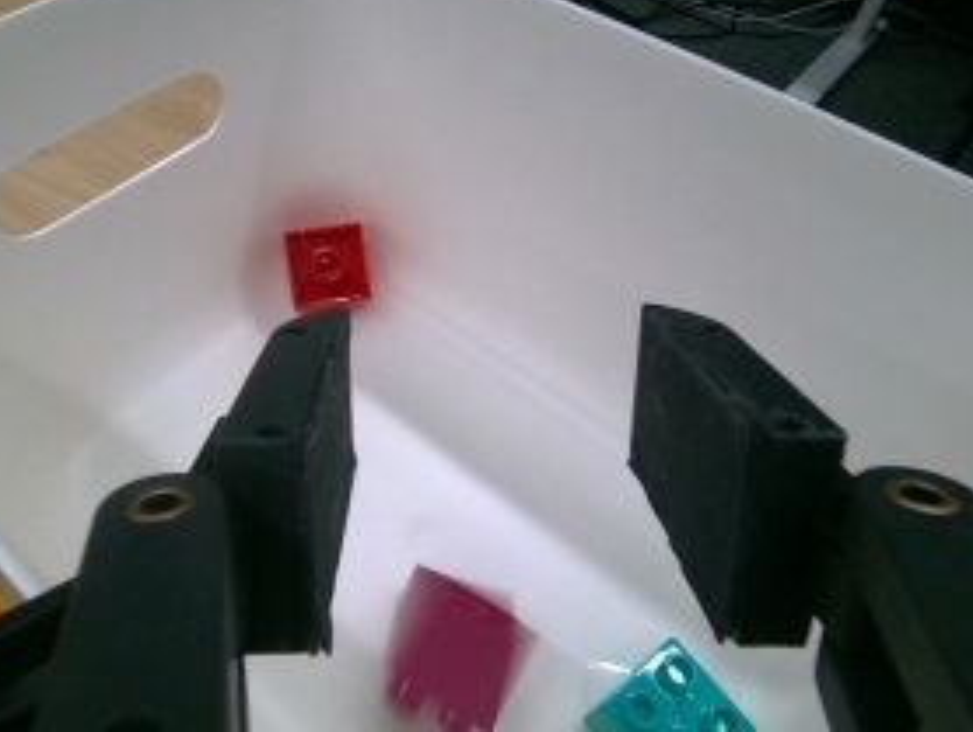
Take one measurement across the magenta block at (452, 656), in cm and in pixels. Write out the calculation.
Physical span ≈ 3.8 cm
Endpoints: (392, 630), (511, 681)
Span in the image = √((511 − 392)² + (681 − 630)²) = 129 px
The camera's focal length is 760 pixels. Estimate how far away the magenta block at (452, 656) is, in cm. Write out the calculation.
Distance = focal length × physical span ÷ span in the image = 760 × 3.8 ÷ 129 = 22.4 cm
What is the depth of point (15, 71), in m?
0.194
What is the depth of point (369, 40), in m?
0.253
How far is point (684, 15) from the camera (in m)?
1.859
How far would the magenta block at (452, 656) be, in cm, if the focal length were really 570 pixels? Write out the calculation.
Distance = focal length × physical span ÷ span in the image = 570 × 3.8 ÷ 129 = 16.8 cm
